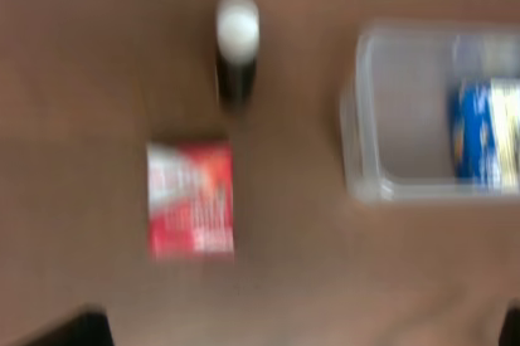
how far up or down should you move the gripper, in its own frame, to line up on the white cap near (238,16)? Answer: up: 5.0 centimetres
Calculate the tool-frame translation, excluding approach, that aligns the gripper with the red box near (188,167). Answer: left: 8.9 centimetres; down: 6.5 centimetres
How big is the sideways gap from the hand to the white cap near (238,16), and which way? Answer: left: 4.0 centimetres
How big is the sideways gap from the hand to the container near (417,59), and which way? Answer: right: 12.7 centimetres
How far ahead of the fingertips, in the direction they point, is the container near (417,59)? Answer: about 37.4 centimetres
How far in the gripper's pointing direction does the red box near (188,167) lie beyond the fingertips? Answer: about 23.5 centimetres
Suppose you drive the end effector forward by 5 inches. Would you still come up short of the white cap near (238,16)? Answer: yes
